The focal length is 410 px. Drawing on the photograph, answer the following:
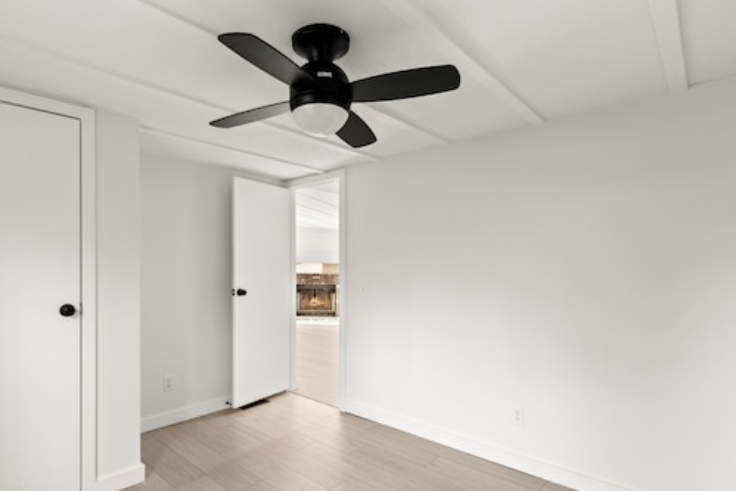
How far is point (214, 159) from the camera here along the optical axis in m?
3.43

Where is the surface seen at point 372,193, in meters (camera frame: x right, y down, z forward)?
(0.02, -0.45, 3.60)

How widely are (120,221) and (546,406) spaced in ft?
9.54

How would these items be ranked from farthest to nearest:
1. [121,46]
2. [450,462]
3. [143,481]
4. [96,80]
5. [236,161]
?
[236,161] → [450,462] → [143,481] → [96,80] → [121,46]

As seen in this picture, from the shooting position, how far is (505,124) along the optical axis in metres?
2.78

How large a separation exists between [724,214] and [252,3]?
2.44 meters

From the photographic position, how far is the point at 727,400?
85.6 inches

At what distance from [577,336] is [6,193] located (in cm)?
330

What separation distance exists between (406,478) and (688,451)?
59.5 inches

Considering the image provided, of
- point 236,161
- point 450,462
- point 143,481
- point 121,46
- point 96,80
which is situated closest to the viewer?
point 121,46

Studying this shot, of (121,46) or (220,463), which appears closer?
(121,46)

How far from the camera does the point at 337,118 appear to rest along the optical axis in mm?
1593

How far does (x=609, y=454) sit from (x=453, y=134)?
86.5 inches

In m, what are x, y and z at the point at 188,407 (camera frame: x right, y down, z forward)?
(-1.56, 1.40, 3.37)

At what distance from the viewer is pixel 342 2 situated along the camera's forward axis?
1.41m

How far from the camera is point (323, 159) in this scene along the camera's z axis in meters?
3.49

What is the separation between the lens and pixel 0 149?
191 centimetres

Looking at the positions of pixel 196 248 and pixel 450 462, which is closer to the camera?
pixel 450 462

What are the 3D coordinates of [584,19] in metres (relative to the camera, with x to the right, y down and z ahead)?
(0.81, -0.85, 1.62)

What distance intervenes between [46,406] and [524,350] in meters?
2.86

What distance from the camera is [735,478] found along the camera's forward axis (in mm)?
2149

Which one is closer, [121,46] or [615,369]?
[121,46]

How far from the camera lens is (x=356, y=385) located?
143 inches
